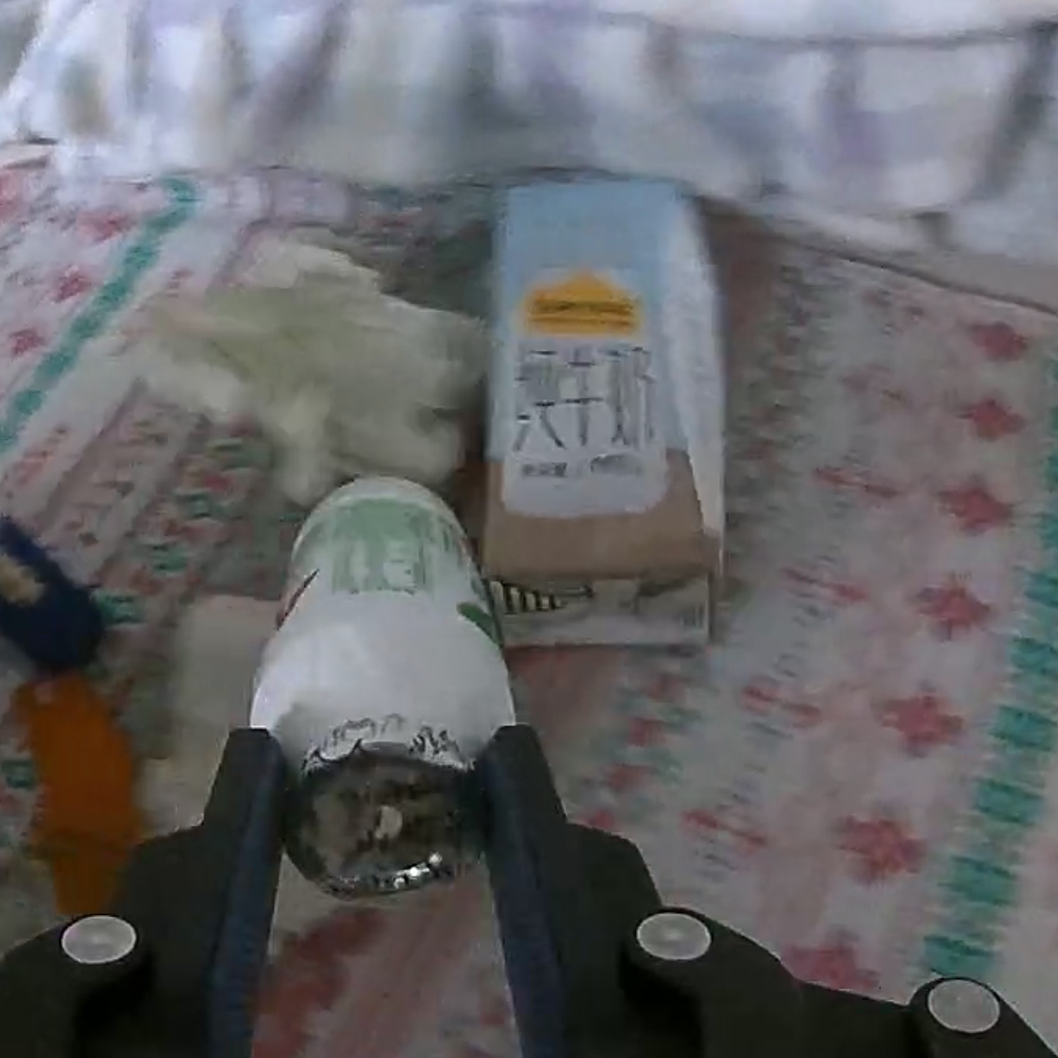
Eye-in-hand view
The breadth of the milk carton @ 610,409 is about 50 mm.
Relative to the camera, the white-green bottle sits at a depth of 120 mm.
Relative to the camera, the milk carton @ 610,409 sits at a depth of 200 mm.
